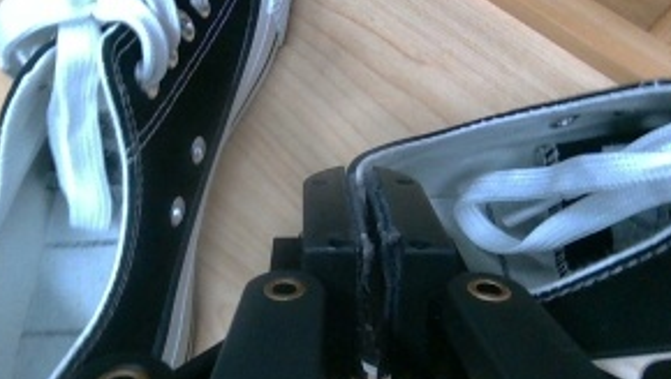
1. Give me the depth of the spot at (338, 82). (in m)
About 0.216 meters from the camera.
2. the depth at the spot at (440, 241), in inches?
I'd say 3.2 inches.
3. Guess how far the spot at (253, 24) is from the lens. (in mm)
The depth is 187 millimeters.
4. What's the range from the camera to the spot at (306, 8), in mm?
Approximately 230 millimeters.
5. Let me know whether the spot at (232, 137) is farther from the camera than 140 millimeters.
yes
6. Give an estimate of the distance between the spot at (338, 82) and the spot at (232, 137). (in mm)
Just about 51 millimeters.
